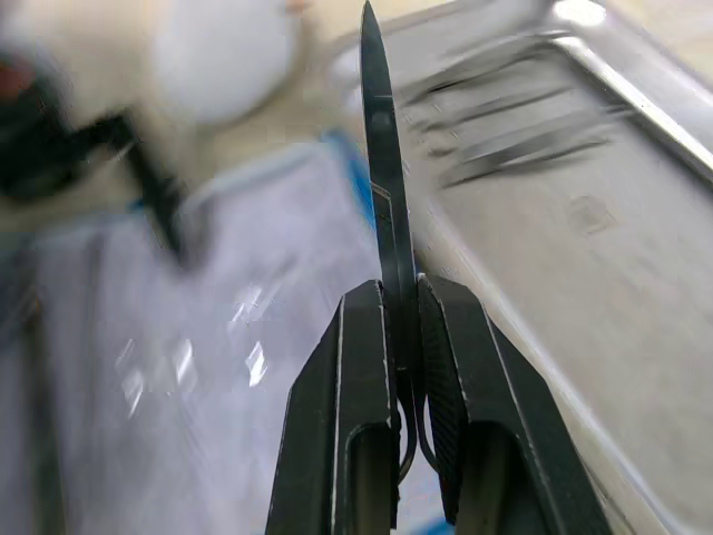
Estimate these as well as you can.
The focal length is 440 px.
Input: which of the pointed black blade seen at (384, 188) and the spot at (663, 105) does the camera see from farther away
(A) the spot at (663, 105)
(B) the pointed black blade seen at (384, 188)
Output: A
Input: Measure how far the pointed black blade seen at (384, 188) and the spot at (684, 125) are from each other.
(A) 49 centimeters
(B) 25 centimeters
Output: B
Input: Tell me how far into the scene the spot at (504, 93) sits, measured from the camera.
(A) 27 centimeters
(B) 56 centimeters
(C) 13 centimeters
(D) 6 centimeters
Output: A
